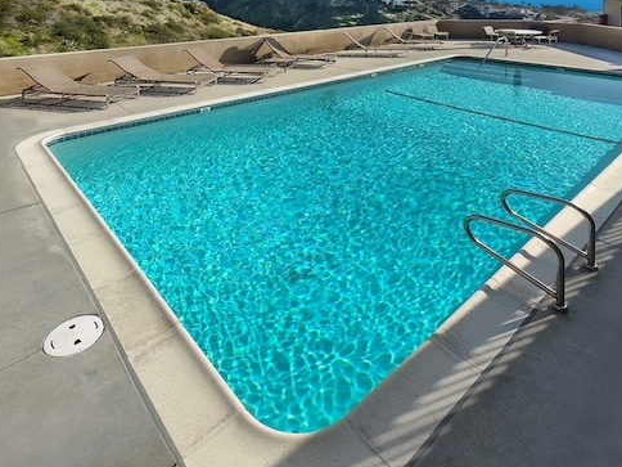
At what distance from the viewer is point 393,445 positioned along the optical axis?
252 centimetres

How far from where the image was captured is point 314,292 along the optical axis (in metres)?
4.41

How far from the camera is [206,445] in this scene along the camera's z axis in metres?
2.60

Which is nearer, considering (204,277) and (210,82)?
(204,277)

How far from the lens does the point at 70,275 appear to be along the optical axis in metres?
4.15

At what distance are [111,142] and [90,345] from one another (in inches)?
236

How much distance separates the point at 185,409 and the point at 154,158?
5764mm

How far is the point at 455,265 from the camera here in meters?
4.66

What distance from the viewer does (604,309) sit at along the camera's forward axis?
130 inches

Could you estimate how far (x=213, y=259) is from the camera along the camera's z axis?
493 cm

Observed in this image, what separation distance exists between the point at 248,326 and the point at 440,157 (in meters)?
4.72

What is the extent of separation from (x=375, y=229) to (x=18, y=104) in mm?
9033

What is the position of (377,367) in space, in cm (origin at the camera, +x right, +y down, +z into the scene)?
(53, 105, 356)

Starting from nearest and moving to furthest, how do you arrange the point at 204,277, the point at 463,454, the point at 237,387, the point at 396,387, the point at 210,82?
the point at 463,454, the point at 396,387, the point at 237,387, the point at 204,277, the point at 210,82

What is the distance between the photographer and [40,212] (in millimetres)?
5302

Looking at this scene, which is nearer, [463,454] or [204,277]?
[463,454]

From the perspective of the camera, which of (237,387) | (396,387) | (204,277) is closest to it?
(396,387)

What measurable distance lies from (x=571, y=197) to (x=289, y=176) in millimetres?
3914

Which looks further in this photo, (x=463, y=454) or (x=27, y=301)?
(x=27, y=301)

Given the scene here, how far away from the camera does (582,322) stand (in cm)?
322

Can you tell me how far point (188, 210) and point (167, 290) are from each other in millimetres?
1695

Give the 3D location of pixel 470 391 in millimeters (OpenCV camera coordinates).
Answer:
(995, 975, 2783)

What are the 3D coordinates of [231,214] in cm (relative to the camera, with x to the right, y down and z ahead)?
(-102, -26, 582)
